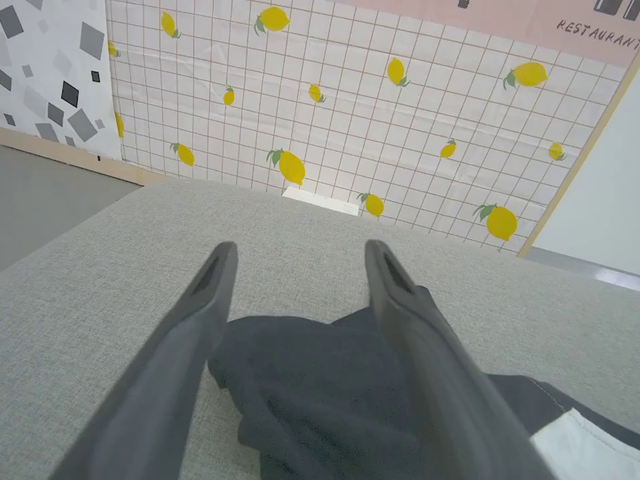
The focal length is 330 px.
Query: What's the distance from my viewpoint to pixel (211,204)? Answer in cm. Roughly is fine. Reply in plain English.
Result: Pixel (211,204) appears at a camera distance of 39 centimetres.
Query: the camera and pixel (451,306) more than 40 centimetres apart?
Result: no
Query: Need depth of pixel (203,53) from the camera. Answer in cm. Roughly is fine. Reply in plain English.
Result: The distance from the camera to pixel (203,53) is 80 centimetres.
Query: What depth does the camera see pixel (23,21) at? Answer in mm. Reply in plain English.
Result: The camera sees pixel (23,21) at a depth of 812 millimetres.
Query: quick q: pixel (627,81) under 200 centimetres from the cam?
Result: yes
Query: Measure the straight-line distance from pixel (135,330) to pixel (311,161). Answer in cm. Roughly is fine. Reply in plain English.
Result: The estimated distance from pixel (311,161) to pixel (135,330) is 76 centimetres.
